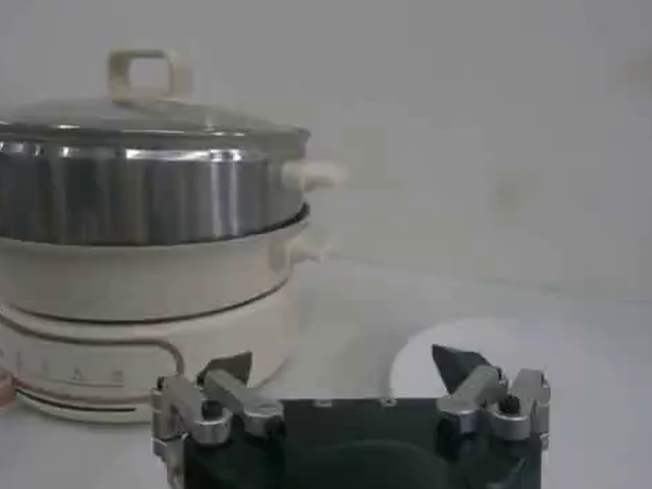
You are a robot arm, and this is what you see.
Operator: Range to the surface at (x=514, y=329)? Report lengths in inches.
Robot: 19.6 in.
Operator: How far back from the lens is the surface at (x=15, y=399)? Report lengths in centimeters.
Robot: 34.4 cm.
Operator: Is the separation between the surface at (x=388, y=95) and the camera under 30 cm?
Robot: No.
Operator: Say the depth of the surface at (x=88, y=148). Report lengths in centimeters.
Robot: 27.3 cm.
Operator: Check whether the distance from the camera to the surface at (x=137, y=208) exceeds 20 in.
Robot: No.
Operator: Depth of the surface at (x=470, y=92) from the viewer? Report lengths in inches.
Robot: 25.7 in.
